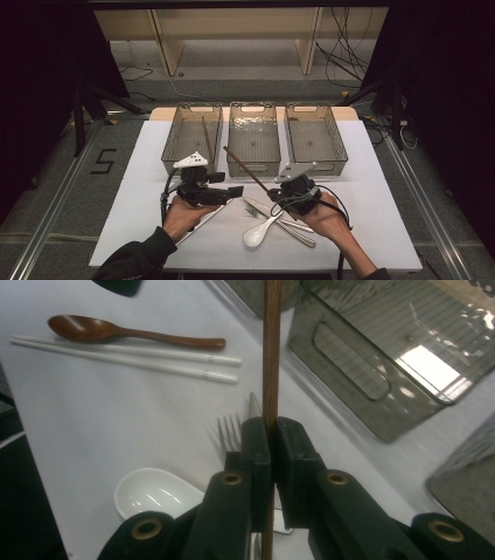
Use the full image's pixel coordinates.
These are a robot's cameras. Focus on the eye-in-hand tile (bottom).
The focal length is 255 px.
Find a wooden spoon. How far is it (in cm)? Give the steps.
Position in the image: (88, 329)
Edges: (49, 324), (220, 349)
Apparent span = √((220 - 49)² + (349 - 324)²) = 173 px
True span ≈ 17.9 cm
Distance from the camera = focal length × true span / apparent span = 255 × 17.9 / 173 = 26.4 cm
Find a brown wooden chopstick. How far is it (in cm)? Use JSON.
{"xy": [271, 350], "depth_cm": 8.0}
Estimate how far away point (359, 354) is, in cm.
20.0
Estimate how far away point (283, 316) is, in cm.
30.1
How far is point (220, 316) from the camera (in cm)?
29.9
